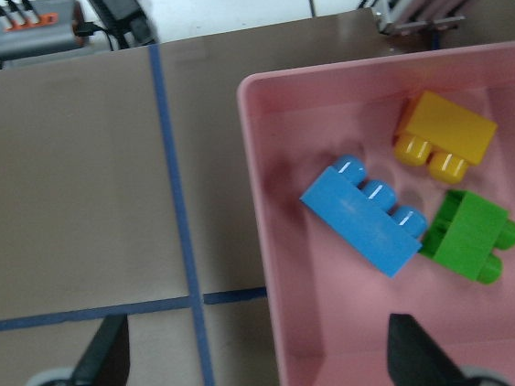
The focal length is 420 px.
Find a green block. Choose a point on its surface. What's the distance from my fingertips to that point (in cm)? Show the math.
Where the fingertips would meet: pixel (261, 320), depth ≈ 16.0 cm
Green block: pixel (470, 226), depth ≈ 33.9 cm
Ahead = object depth - fingertip depth = 33.9 - 16.0 = 17.9 cm
Right of the fingertips ≈ 18.1 cm
Down from the fingertips ≈ -1.1 cm
Straight-line distance = √(ahead² + right² + down²) = √(17.9² + 18.1² + (-1.1)²) = 25.5 cm
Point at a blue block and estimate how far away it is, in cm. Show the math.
Pixel: (355, 211)
Opposite edges: (323, 173), (414, 253)
Apparent span = √((414 - 323)² + (253 - 173)²) = 121 px
Actual span ≈ 9.6 cm
Distance from the camera = focal length · actual span / apparent span = 420 · 9.6 / 121 = 33.3 cm
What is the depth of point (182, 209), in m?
0.389
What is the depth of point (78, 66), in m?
0.400
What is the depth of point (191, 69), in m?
0.393
